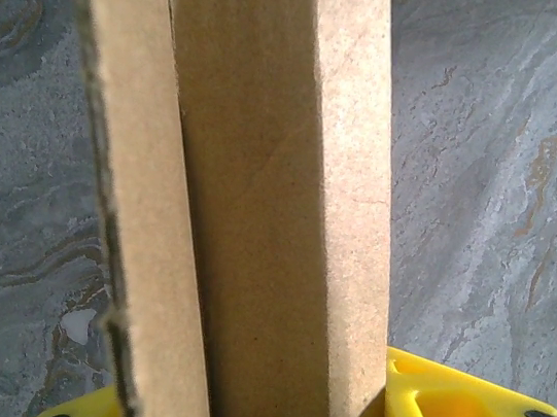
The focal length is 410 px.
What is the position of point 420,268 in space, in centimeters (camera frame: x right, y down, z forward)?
(7.6, 3.2, 21.3)

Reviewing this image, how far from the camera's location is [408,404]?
0.064 meters

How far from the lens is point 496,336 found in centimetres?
21.2

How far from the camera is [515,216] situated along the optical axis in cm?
20.9

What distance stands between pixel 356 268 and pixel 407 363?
2.8cm

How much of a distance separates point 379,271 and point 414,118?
0.160 metres

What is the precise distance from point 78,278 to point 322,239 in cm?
20.1

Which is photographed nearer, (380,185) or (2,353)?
(380,185)

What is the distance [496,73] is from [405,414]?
19.9 centimetres

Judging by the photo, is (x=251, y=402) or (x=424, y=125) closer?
(x=251, y=402)

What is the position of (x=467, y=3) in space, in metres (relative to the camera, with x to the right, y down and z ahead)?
(0.096, -0.104, 0.205)

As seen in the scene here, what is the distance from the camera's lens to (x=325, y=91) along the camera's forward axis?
6.2 centimetres

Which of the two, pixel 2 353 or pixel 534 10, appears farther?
pixel 2 353

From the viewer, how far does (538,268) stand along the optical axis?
0.209 m

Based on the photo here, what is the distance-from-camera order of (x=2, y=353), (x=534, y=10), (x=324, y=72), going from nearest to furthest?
(x=324, y=72) < (x=534, y=10) < (x=2, y=353)

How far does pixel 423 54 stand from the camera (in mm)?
207

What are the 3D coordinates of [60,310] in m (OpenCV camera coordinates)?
(-0.122, 0.057, 0.225)

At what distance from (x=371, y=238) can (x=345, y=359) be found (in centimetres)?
2.1

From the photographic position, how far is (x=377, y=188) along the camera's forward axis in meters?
0.068

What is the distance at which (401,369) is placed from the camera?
0.259 feet

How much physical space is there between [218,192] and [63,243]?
19.0cm

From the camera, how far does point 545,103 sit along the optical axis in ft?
0.673

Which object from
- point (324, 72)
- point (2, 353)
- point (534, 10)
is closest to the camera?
point (324, 72)
